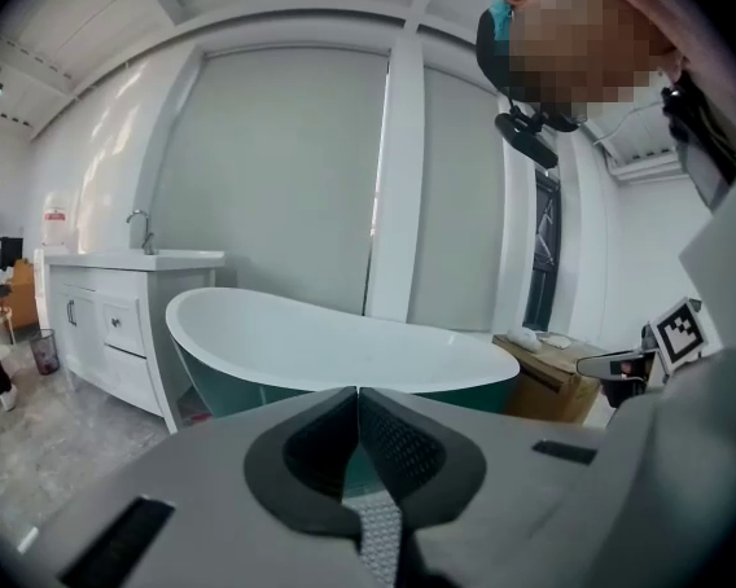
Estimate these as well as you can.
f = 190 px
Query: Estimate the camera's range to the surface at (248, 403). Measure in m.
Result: ~0.280 m
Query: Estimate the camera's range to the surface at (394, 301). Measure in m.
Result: ~1.076 m
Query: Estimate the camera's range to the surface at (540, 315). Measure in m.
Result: ~1.649 m
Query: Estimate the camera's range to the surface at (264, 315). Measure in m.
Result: ~0.813 m
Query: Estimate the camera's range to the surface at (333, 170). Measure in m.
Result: ~1.038 m
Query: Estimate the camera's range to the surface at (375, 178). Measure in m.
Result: ~1.086 m
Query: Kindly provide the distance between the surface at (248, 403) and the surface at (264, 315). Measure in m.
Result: ~0.598 m
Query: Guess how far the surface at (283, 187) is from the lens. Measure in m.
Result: ~1.003 m
